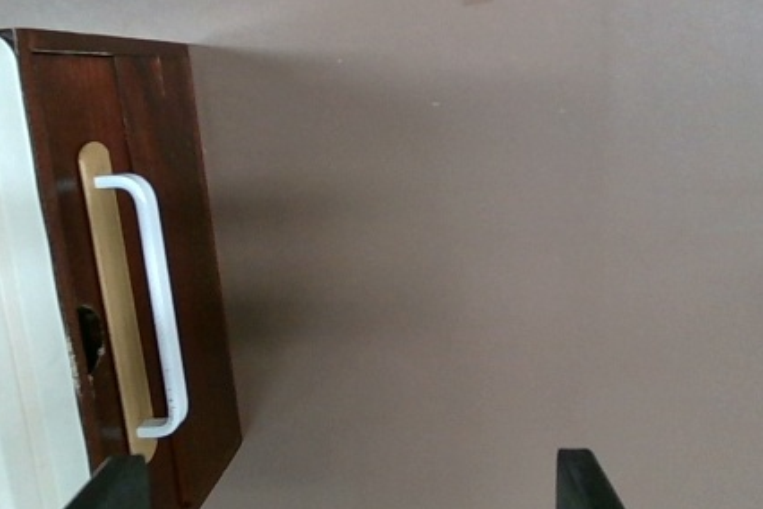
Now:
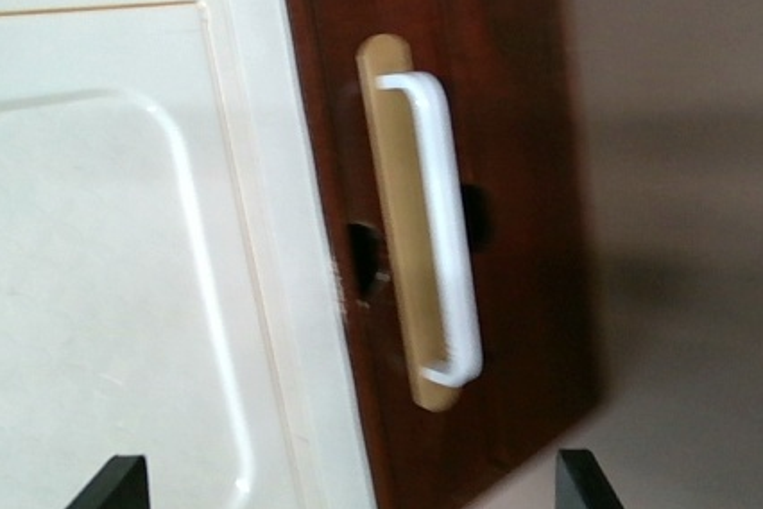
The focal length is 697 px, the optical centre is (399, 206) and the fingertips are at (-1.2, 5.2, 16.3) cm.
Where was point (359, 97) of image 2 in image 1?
[80, 195]
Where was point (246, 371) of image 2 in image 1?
[10, 456]
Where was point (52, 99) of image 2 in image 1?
out of view
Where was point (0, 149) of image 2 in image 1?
out of view
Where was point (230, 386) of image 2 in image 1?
out of view
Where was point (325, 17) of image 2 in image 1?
[53, 127]
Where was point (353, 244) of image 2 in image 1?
[81, 326]
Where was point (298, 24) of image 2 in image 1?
[36, 133]
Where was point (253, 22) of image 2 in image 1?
[3, 131]
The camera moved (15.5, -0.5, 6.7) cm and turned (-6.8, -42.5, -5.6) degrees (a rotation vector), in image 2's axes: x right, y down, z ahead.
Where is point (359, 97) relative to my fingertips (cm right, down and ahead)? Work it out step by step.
In image 1: (80, 195)
Lens distortion: small
Corrected for the turn = (80, 195) rotated by (6.8, 42.5, 5.6) degrees = (630, 106)
Parallax in x = 630 - 359 = 271 px
Pixels from centre = 630 - 399 = 231 px
Depth = (focal length · move right - pixels from centre · move ahead) / parallax = (697 · 15.5 - 231 · 6.7) / 271 = (10803.5 - 1547.7) / 271 = 9255.8 / 271 = 34.2 cm
Right of the camera = (x - centre x) · depth / focal length = (359 - 399) · 34.2 / 697 = -2.0 cm
Down from the camera = (y - centre y) · depth / focal length = (97 - 206) · 34.2 / 697 = -5.3 cm
From the fingertips = (right, down, depth) - fingertips = (-2.0, -5.3, 34.2) - (-1.2, 5.2, 16.3) = (-0.8, -10.5, 17.9) cm
Would closing now pinch that exact spot? no
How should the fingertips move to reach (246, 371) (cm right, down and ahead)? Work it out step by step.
In image 1: (10, 456)
Lens distortion: small
Corrected for the turn = (10, 456) rotated by (6.8, 42.5, 5.6) degrees = (551, 332)
Parallax in x = 551 - 246 = 305 px
Pixels from centre = 551 - 399 = 152 px
Depth = (focal length · move right - pixels from centre · move ahead) / parallax = (697 · 15.5 - 152 · 6.7) / 305 = (10803.5 - 1018.4) / 305 = 9785.1 / 305 = 32.1 cm
Right of the camera = (x - centre x) · depth / focal length = (246 - 399) · 32.1 / 697 = -7.0 cm
Down from the camera = (y - centre y) · depth / focal length = (371 - 206) · 32.1 / 697 = 7.6 cm
From the fingertips = (right, down, depth) - fingertips = (-7.0, 7.6, 32.1) - (-1.2, 5.2, 16.3) = (-5.8, 2.4, 15.8) cm
Would closing now pinch that exact spot? no
